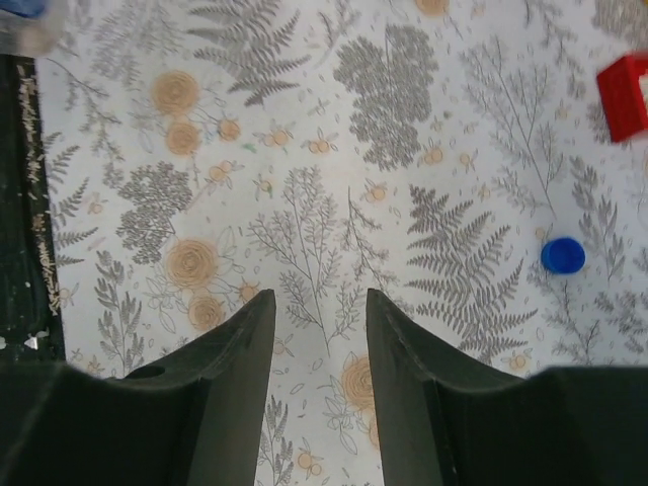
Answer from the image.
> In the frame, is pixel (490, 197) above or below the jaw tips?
above
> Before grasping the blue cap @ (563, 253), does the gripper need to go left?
nope
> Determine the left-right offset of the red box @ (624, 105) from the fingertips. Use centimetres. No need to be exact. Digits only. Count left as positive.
-24
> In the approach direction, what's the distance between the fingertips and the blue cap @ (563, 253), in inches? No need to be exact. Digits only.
5
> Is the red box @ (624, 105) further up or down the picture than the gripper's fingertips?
up
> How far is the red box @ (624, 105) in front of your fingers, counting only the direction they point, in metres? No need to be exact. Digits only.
0.21
